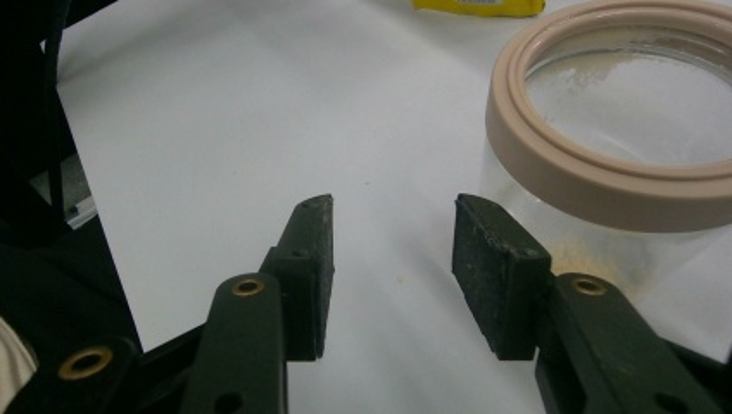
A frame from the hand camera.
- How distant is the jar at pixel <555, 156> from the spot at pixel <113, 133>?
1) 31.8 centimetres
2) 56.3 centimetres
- 1)
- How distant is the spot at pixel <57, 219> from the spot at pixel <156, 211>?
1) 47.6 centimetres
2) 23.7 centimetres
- 2)
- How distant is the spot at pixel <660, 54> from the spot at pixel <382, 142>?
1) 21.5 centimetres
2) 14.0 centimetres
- 2)
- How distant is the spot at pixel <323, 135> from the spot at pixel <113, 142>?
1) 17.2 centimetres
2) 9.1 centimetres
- 1)
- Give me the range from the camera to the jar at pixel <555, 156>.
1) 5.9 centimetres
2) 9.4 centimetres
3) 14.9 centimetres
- 2)
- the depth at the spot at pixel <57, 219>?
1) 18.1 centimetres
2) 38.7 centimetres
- 2)
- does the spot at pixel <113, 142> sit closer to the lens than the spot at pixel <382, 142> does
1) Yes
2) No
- 2)
